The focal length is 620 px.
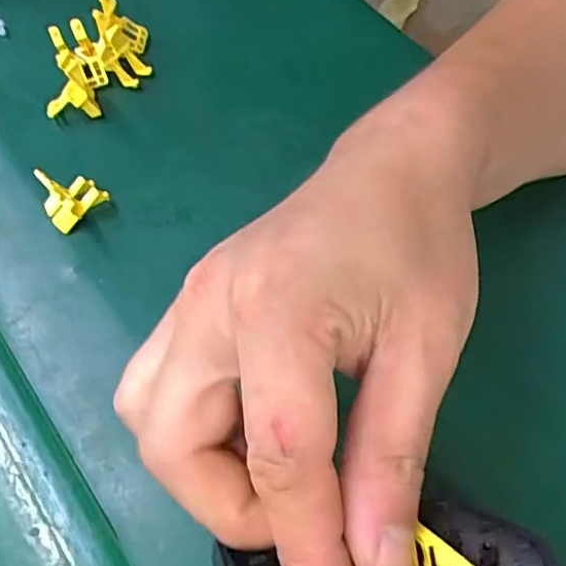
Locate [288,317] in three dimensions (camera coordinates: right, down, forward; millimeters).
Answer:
(2, 9, 157)

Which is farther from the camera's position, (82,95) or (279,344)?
(82,95)

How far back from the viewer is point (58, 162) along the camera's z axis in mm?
349

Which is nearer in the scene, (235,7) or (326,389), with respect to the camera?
(326,389)

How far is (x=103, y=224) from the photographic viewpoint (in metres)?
0.327

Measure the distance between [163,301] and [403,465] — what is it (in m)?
0.175

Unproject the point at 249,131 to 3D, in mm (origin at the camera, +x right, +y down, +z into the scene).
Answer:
(-19, -87, 369)

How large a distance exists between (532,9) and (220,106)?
17.7 centimetres

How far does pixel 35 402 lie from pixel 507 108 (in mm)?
240

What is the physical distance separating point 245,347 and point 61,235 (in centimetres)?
19.6

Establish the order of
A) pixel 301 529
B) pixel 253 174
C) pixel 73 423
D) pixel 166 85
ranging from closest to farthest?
1. pixel 301 529
2. pixel 73 423
3. pixel 253 174
4. pixel 166 85

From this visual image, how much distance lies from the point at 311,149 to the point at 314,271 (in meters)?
0.205

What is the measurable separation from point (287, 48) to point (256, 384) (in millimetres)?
304

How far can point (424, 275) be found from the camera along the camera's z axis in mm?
177

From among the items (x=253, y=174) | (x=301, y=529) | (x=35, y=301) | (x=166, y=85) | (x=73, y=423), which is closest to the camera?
(x=301, y=529)

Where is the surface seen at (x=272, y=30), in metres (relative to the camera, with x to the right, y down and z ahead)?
(-0.006, -0.158, 0.405)

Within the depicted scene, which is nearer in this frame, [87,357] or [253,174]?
[87,357]

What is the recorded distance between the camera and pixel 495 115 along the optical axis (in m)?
0.242

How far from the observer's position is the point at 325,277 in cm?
16.3

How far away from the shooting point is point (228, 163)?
353mm

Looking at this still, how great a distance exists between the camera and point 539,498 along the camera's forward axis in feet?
0.861

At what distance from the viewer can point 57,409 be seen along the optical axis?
0.897ft

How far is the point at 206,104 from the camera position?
379 mm
